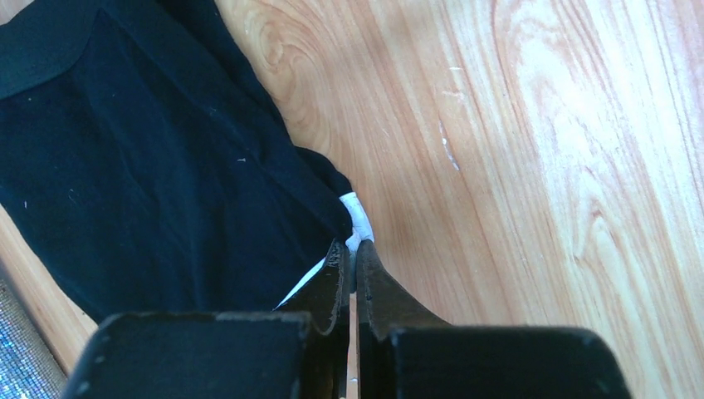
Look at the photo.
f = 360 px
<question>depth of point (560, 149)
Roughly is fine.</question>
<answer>5 in from the camera.</answer>
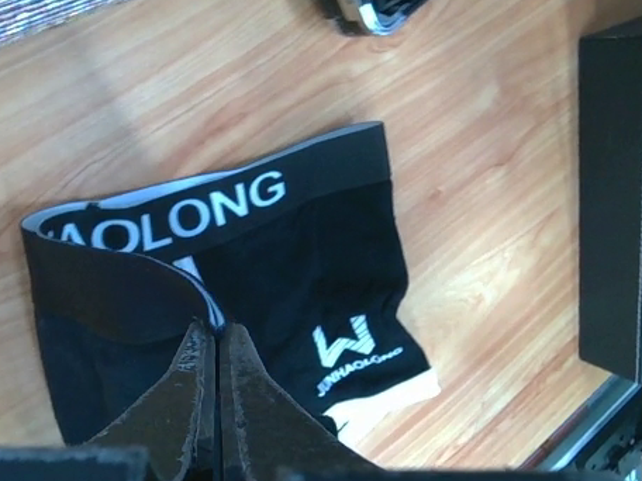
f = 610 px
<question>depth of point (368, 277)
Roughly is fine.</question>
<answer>14 in from the camera.</answer>
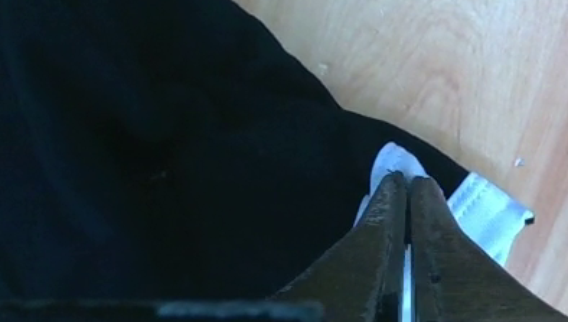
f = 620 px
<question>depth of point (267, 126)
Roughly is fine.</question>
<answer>6 in from the camera.</answer>
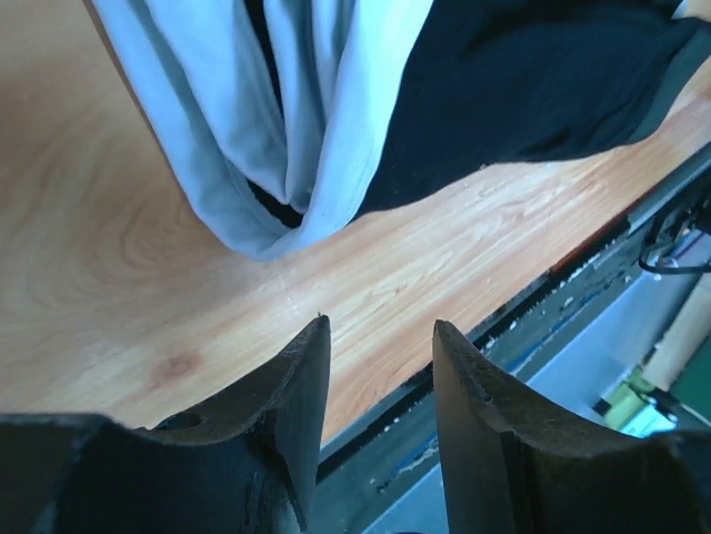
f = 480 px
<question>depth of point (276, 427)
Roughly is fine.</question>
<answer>3 in from the camera.</answer>
